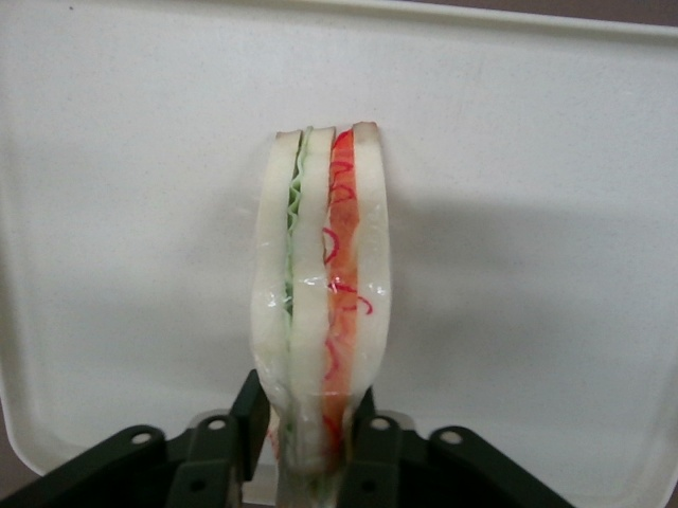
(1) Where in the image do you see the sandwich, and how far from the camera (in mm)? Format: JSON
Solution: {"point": [321, 286], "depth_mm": 132}
